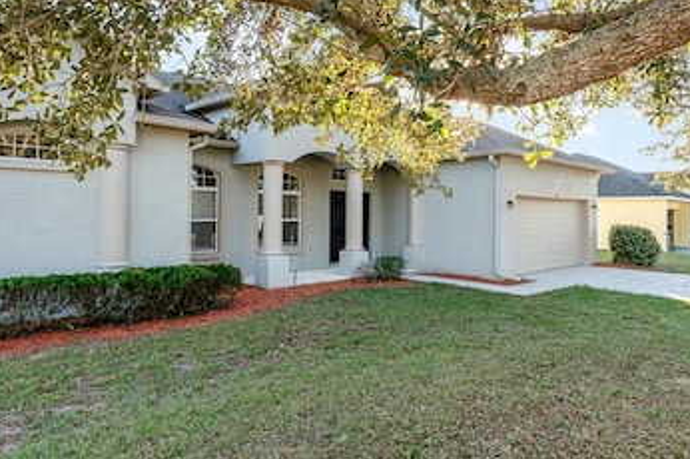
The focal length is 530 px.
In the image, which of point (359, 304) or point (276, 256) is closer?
point (359, 304)

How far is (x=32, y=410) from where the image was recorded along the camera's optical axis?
228 inches

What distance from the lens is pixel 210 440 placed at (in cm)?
482

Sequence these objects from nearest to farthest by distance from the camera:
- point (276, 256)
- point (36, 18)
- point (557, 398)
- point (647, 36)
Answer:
point (647, 36) → point (36, 18) → point (557, 398) → point (276, 256)

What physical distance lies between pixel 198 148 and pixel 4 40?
10098mm

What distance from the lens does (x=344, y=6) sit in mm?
3183

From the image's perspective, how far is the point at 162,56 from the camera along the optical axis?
3.96m

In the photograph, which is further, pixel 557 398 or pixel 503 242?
pixel 503 242

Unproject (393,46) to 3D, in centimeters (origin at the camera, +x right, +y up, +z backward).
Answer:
(25, 90, -256)

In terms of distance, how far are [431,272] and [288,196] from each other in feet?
16.2

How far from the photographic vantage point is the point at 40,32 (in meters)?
3.25

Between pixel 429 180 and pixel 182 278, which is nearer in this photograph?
pixel 182 278

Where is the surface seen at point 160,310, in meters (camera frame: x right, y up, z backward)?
(-3.40, -1.49, -10.10)

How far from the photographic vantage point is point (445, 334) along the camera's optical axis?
338 inches

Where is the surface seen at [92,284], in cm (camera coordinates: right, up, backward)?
(-430, -92, -937)

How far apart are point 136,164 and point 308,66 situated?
290 inches

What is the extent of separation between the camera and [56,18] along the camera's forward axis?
10.6 feet

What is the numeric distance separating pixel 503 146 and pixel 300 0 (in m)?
12.0

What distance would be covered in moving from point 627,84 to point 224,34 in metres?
4.54

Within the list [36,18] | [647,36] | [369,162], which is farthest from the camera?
[369,162]

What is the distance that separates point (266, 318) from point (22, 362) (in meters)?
3.83

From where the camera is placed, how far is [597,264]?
1847 centimetres

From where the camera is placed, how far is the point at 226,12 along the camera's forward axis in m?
4.56
